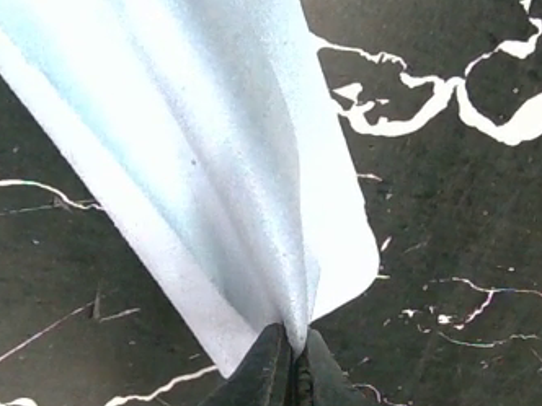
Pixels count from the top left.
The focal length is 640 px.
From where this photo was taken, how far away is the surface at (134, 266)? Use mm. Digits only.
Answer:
152
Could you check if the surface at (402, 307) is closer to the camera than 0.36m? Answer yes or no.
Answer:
yes
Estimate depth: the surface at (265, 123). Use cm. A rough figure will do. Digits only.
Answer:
14
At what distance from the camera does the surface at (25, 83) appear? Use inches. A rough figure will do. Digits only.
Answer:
5
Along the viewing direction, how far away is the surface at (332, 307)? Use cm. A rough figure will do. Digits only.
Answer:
17
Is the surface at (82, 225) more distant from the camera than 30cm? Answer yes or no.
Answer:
no
